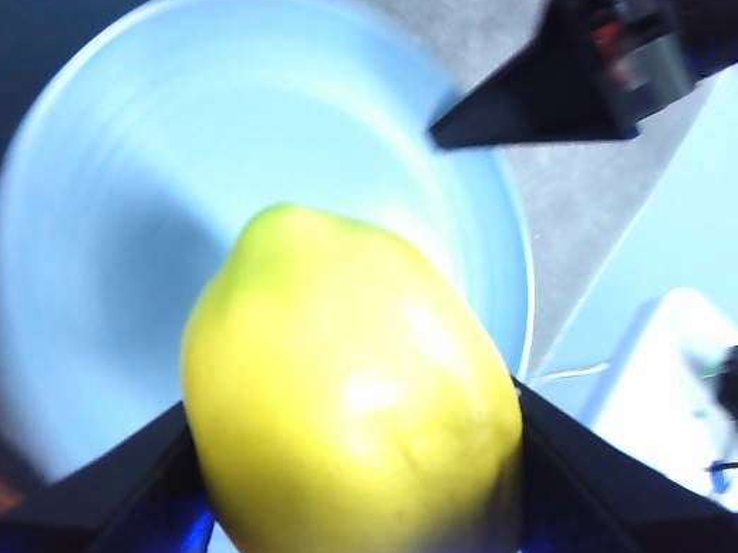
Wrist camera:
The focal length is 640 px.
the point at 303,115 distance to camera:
26 centimetres
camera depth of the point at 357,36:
26 centimetres
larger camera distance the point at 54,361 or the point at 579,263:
the point at 579,263
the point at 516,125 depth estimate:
26 centimetres
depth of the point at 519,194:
44 centimetres
